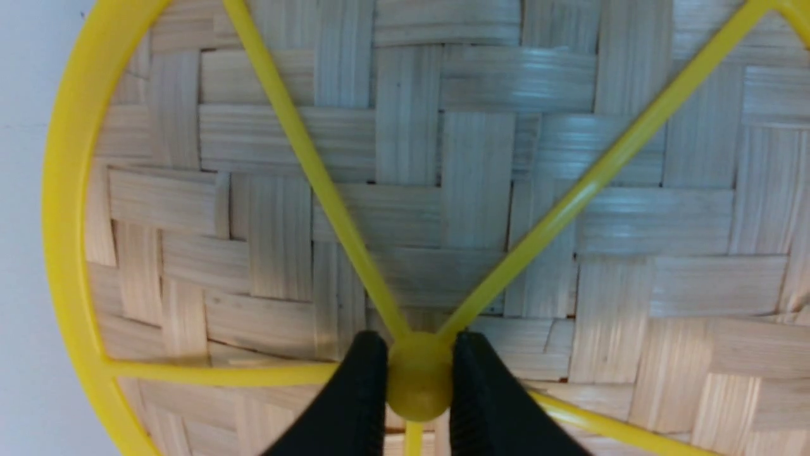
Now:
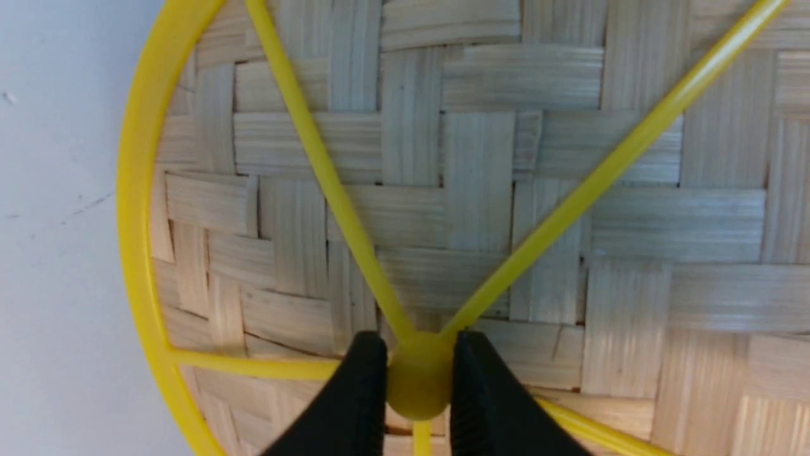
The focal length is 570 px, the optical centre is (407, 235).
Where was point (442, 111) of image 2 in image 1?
moved
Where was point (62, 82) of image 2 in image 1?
out of view
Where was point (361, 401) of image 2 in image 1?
on the gripper
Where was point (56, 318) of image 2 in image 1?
hidden
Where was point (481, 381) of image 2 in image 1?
on the gripper
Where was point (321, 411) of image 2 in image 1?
on the gripper
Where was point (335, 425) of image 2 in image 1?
on the gripper
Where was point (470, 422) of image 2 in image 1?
on the gripper
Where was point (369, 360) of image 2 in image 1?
on the gripper
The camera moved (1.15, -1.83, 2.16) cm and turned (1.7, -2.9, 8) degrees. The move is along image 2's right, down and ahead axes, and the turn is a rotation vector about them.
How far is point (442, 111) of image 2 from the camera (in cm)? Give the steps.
In image 1: it moved, so can't triangulate
Estimated depth ≈ 10.9 cm
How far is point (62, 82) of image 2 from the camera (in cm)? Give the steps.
In image 1: out of view, so can't triangulate
Estimated depth ≈ 14.8 cm
